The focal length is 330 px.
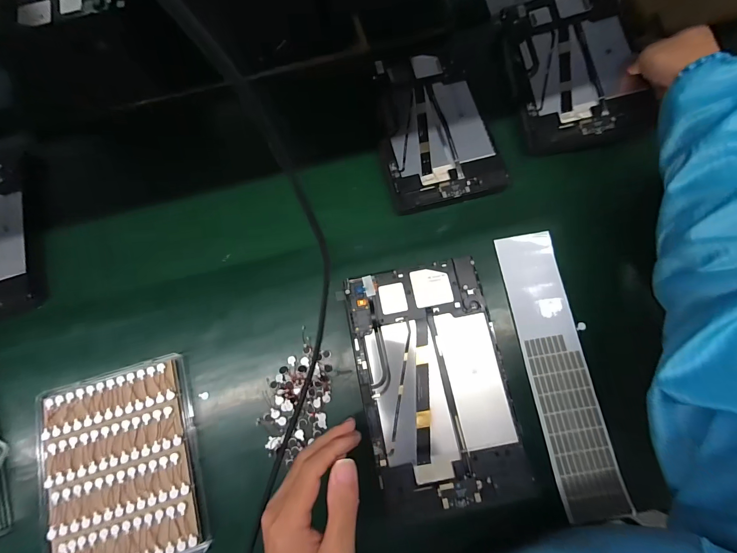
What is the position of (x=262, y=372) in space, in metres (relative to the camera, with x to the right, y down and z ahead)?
(-0.129, 0.117, 0.400)

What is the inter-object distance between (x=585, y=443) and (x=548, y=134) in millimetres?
391

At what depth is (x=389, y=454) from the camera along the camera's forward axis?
32.7 cm

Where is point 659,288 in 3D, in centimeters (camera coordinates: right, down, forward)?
(28.0, 1.1, 31.7)

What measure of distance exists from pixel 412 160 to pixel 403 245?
0.395 ft

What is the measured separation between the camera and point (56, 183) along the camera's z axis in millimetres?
501

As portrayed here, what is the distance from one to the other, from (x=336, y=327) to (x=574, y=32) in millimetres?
531

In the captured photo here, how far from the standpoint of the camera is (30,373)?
16.05 inches

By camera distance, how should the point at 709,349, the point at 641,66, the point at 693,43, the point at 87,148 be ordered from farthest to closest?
the point at 87,148 → the point at 641,66 → the point at 693,43 → the point at 709,349

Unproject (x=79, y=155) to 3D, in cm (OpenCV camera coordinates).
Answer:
(-46.0, -19.2, 52.2)

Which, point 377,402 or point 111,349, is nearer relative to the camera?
point 377,402

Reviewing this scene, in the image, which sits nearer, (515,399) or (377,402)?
(377,402)

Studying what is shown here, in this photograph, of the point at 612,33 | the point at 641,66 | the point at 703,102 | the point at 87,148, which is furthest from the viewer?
the point at 87,148

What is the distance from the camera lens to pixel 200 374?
1.333 ft

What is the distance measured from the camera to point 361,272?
41.4 centimetres

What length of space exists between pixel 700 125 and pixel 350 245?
371 mm

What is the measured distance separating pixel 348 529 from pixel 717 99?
495 millimetres

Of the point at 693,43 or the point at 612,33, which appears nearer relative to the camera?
the point at 693,43

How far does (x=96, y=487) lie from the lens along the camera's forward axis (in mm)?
360

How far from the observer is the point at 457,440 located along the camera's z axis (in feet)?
1.072

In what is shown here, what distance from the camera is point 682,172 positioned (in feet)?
1.033

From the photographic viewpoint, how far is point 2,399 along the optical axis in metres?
0.400

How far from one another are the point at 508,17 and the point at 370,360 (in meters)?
0.546
